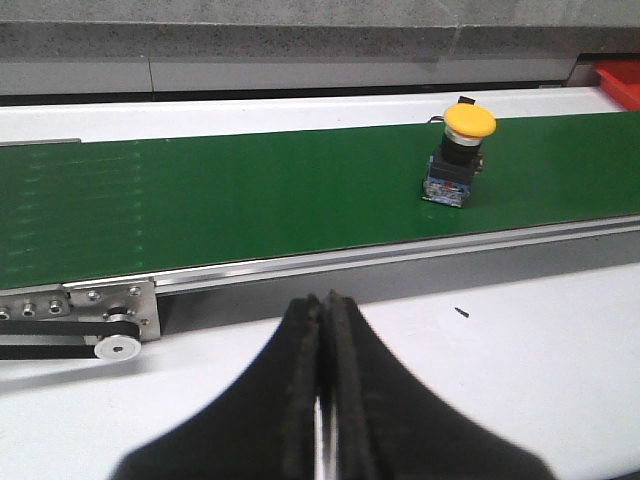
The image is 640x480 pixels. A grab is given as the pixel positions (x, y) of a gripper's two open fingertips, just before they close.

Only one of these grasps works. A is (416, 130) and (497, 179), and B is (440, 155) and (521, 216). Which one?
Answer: A

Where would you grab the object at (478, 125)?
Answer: [[420, 141], [496, 160]]

